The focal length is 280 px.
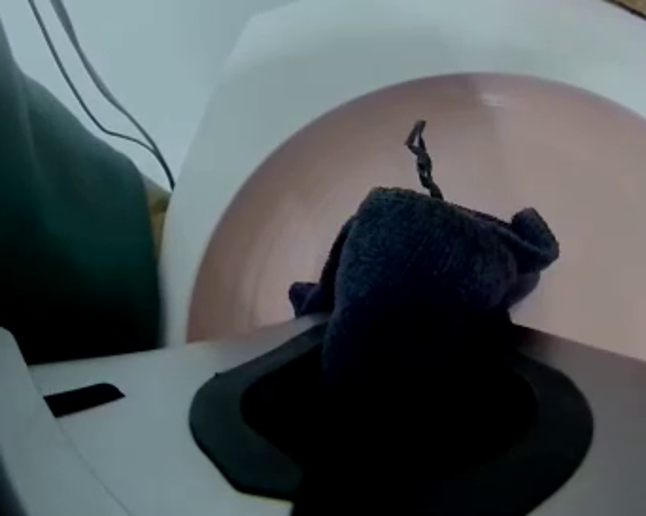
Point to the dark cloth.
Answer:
[429,248]

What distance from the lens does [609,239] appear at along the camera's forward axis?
0.099m

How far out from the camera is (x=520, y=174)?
0.428 ft

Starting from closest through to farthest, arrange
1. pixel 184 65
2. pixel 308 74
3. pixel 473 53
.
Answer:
1. pixel 473 53
2. pixel 308 74
3. pixel 184 65

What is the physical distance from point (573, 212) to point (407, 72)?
7.53 inches

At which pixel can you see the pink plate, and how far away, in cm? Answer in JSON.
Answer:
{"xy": [626, 240], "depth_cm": 9.4}

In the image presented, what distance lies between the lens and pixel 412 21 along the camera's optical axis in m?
0.268

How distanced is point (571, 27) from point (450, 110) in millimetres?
256

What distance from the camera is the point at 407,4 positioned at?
30.7 cm

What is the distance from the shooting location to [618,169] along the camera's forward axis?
0.100m

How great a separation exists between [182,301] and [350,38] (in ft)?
1.101

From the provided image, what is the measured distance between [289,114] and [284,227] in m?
0.135

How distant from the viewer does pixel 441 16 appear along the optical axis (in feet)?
0.851

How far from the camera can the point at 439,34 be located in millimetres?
235

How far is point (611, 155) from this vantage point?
10.3cm

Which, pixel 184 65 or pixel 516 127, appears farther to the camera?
pixel 184 65

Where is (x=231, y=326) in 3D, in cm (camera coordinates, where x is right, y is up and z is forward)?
(-4.3, -3.3, 14.2)

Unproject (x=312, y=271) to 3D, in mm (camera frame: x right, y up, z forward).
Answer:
(-5, -7, 151)

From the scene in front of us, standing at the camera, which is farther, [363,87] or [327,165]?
[363,87]
